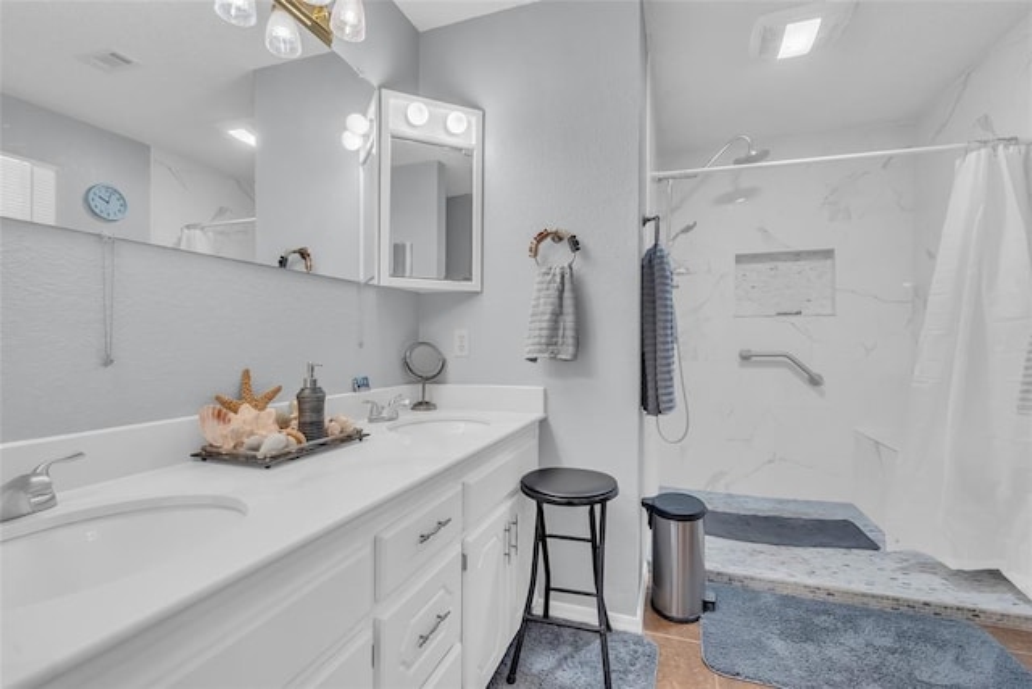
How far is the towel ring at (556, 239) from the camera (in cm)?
186.7
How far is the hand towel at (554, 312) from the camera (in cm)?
178.3
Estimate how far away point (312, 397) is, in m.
1.25
